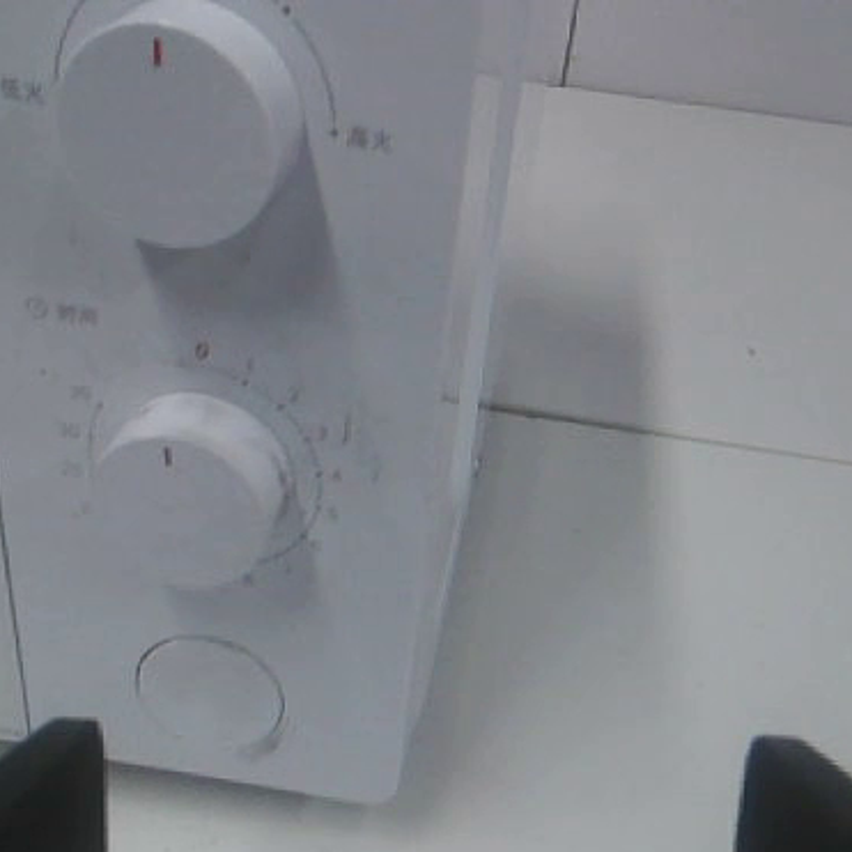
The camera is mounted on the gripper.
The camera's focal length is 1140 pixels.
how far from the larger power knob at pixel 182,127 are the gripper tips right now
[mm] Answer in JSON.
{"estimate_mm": 117}
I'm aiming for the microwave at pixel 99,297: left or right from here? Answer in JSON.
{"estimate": "left"}
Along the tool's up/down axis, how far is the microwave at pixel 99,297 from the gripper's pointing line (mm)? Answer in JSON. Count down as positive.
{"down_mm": -32}
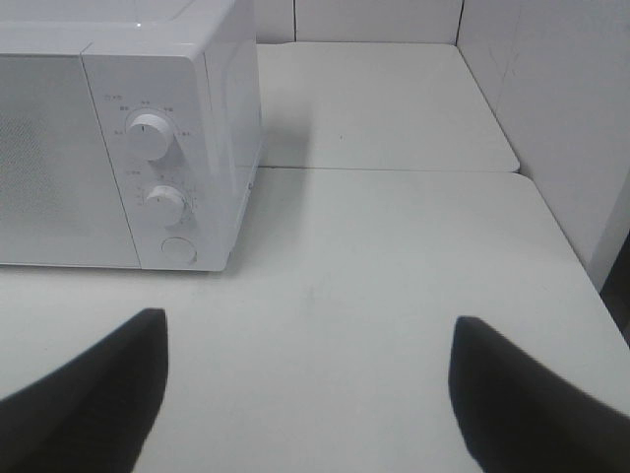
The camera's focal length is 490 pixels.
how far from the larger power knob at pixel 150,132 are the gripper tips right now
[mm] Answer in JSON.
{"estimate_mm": 343}
